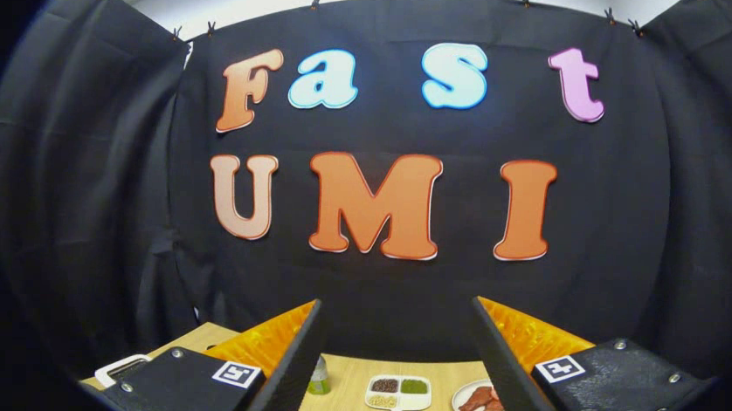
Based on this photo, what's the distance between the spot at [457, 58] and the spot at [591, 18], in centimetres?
60.3 centimetres.
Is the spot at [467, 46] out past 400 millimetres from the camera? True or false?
True.
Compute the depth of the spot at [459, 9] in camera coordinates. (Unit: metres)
0.666 metres.
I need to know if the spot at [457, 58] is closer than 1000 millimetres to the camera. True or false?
True.
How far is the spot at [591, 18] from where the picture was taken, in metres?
0.542 metres.
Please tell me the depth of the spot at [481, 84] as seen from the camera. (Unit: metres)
0.671 metres.
